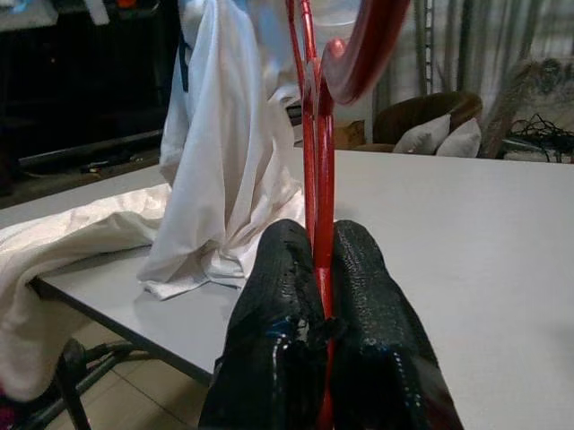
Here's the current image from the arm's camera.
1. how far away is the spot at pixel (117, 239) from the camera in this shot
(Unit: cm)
Depth: 44.4 cm.
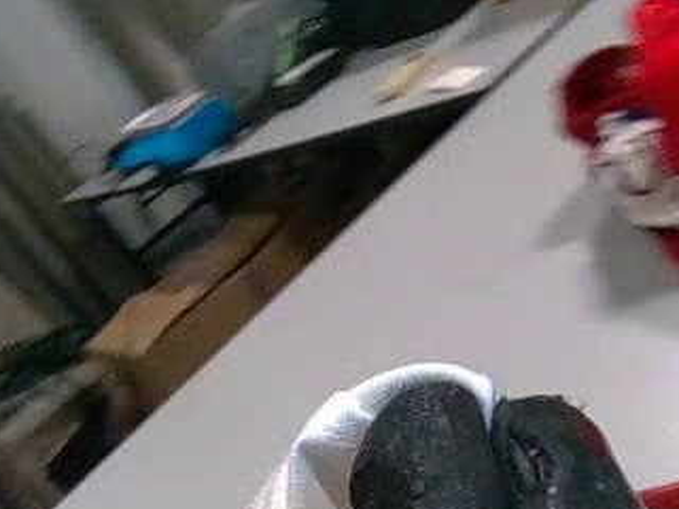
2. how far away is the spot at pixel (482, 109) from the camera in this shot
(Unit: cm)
Depth: 97.5 cm.
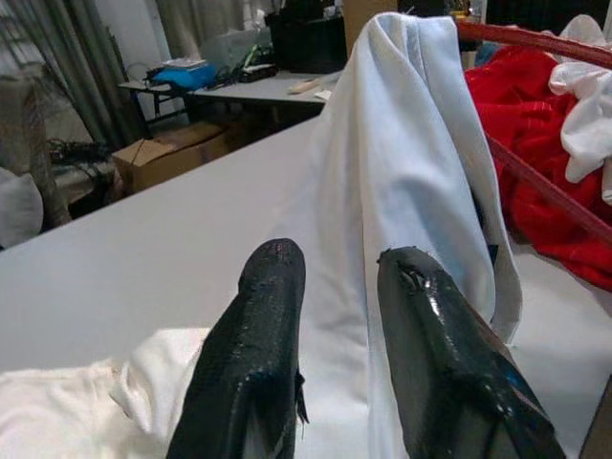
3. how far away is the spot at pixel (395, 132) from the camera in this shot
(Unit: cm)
Depth: 19.0 cm.
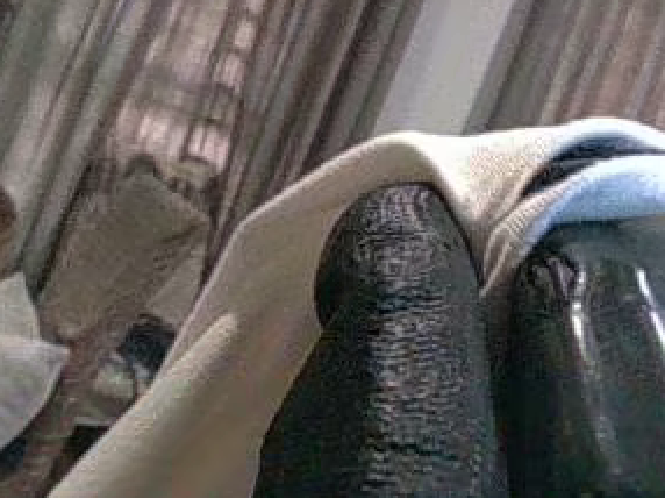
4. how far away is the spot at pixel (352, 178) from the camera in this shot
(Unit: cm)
Depth: 10.4 cm.
